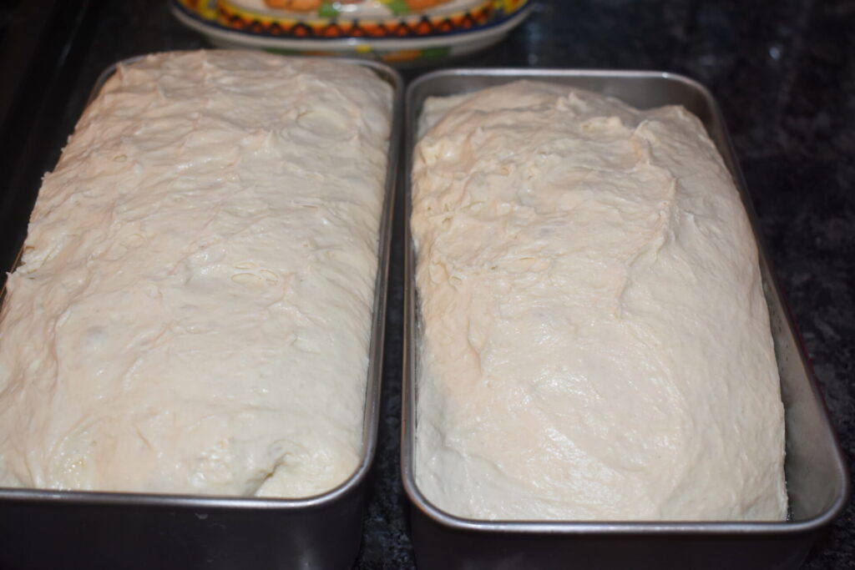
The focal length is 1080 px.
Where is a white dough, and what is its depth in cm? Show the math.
Position in the image: (589, 315)
Opposite edges: (507, 85), (661, 517)
Span in the image = sqrt((661 - 507)^2 + (517 - 85)^2) = 459 px
True span: about 16.0 cm
Distance from the camera = focal length * true span / span in the image = 1080 * 16.0 / 459 = 37.6 cm
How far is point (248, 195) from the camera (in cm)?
41.0
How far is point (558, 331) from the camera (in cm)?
37.1
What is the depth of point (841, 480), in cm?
34.3
